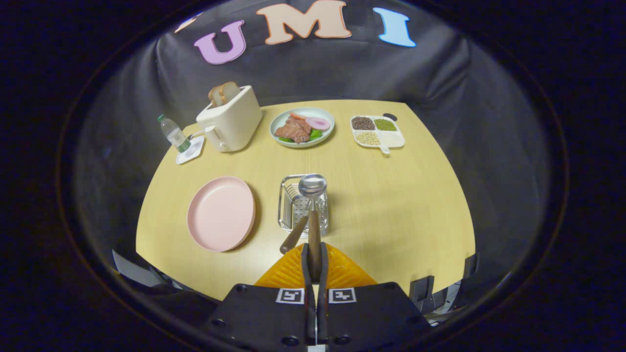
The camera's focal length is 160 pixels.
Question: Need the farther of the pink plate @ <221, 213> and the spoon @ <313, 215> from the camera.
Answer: It would be the pink plate.

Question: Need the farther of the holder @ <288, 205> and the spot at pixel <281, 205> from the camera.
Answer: It would be the spot at pixel <281, 205>.

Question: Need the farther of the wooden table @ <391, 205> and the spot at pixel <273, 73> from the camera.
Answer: It would be the spot at pixel <273, 73>.

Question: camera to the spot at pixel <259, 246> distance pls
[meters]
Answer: It's 0.299 m away.

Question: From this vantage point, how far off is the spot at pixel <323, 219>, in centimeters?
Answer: Somewhere near 31.8 cm.

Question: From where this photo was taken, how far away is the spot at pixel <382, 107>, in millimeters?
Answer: Around 572 mm.

